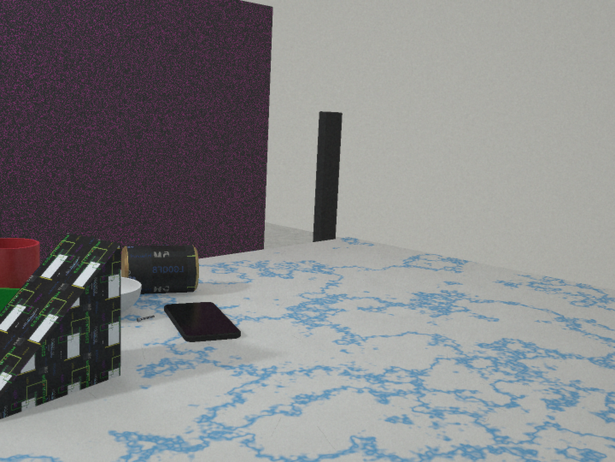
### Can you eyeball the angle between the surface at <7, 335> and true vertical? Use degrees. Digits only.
49

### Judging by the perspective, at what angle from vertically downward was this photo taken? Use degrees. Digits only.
81

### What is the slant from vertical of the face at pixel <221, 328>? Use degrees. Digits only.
90

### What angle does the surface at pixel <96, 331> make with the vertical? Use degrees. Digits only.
0

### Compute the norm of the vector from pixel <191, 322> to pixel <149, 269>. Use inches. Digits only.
6.3

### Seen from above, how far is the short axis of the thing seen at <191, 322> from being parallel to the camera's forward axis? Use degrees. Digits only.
68

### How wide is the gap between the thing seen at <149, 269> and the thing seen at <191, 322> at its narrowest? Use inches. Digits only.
2.3

